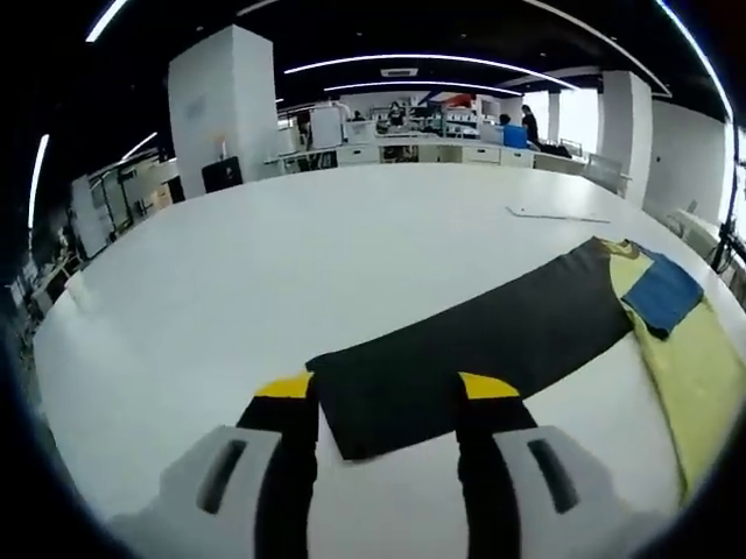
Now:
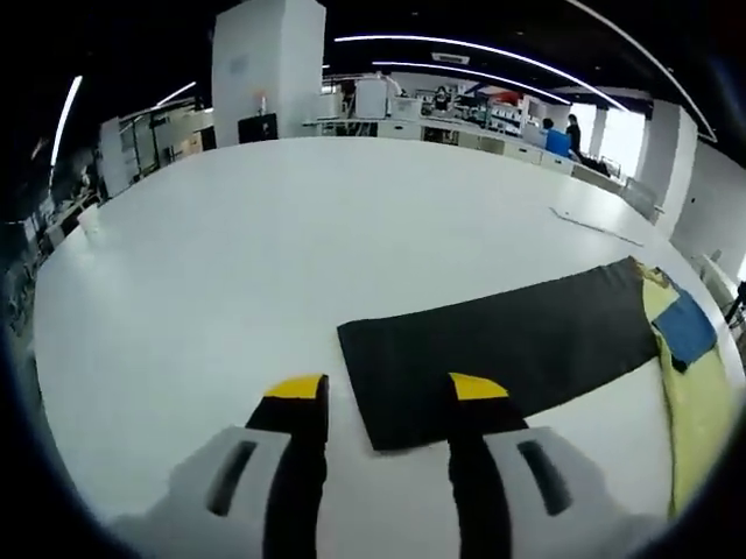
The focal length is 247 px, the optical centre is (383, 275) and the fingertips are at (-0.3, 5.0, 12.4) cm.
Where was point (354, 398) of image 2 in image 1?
[329, 429]
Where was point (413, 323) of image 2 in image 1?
[377, 348]
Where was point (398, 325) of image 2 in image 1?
[362, 353]
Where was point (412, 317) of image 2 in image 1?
[375, 342]
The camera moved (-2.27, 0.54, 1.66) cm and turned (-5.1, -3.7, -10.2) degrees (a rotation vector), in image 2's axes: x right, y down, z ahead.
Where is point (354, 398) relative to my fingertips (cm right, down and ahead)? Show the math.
Same point in image 1: (329, 429)
Lens distortion: too large to triangulate
Depth ≈ 13.2 cm
Right of the camera ≈ -1.7 cm
Down from the camera ≈ 7.3 cm
From the fingertips = (right, down, depth) − fingertips = (-1.7, 7.3, 13.2) − (-0.3, 5.0, 12.4) = (-1.4, 2.3, 0.8) cm
Would the fingertips close on that exact spot? no
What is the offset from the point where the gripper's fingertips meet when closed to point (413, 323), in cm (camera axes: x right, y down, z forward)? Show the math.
Same point in image 1: (377, 348)
Lens distortion: small
Corrected for the turn = (377, 348) rotated by (5.1, 3.7, 10.2) degrees = (382, 324)
Disparity in x = 382 − 413 = -31 px
Pixels from centre = 382 − 383 = -1 px
Depth = (focal length × move right − pixels from centre × move ahead) / disparity = (247 × (-2.27) − (-1) × 1.66) / (-31) = (-560.69 − (-1.66)) / (-31) = -559.03 / (-31) = 18.0 cm
Right of the camera = (x − centre x) × depth / focal length = (413 − 383) × 18.0 / 247 = 2.2 cm
Down from the camera = (y − centre y) × depth / focal length = (323 − 275) × 18.0 / 247 = 3.5 cm
From the fingertips = (right, down, depth) − fingertips = (2.2, 3.5, 18.0) − (-0.3, 5.0, 12.4) = (2.5, -1.5, 5.6) cm
Would the fingertips close on that exact spot? no
